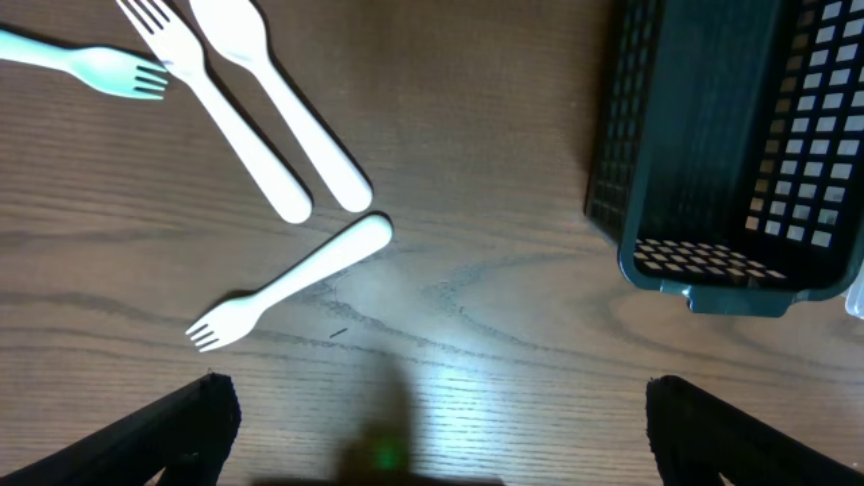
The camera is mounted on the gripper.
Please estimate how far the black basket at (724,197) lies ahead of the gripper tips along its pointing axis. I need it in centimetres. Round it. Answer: 21 cm.
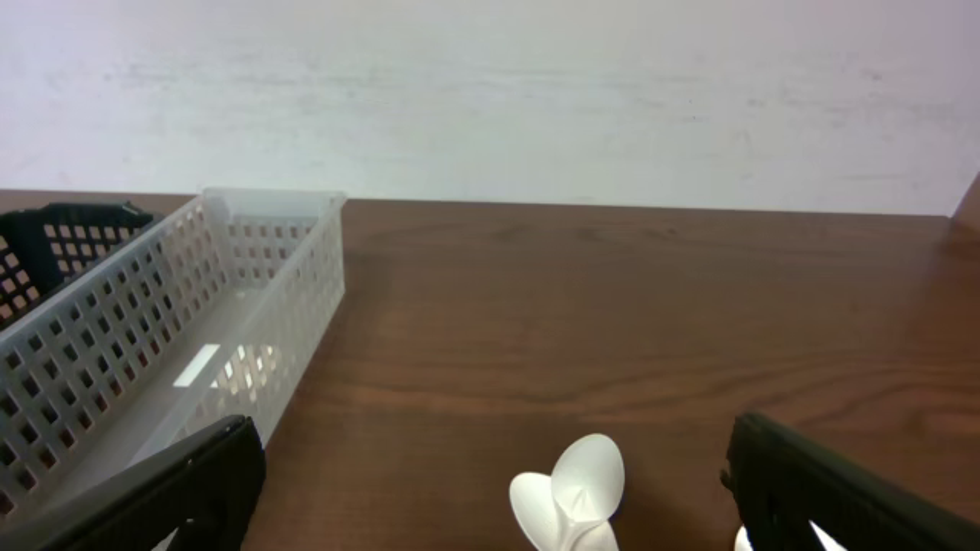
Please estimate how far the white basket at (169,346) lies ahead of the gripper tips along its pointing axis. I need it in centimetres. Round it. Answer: 23 cm.
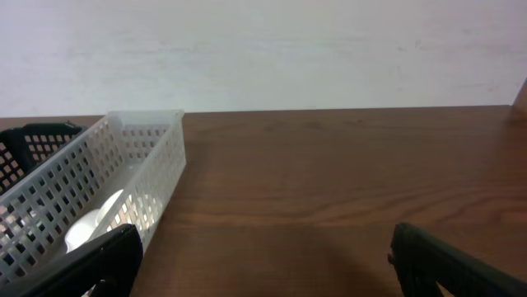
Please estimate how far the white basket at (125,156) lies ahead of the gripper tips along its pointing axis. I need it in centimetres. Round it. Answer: 31 cm.
